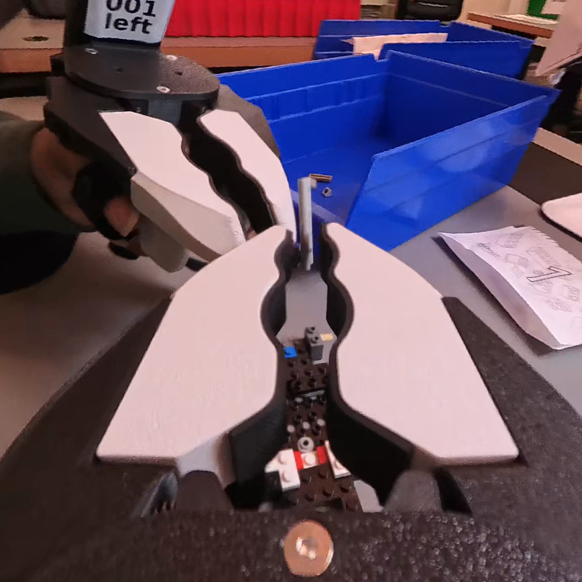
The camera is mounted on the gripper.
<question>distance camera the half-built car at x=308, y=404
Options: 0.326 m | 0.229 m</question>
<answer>0.229 m</answer>
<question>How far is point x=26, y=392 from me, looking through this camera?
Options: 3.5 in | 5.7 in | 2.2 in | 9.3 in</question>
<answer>9.3 in</answer>
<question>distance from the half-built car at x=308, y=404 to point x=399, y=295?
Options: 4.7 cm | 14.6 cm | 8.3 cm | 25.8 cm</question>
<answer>14.6 cm</answer>
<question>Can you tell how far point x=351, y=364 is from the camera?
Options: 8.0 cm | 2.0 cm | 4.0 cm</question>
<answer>8.0 cm</answer>
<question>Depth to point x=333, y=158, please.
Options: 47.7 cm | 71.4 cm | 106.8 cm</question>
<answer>47.7 cm</answer>
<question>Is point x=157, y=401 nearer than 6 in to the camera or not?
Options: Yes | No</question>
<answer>Yes</answer>
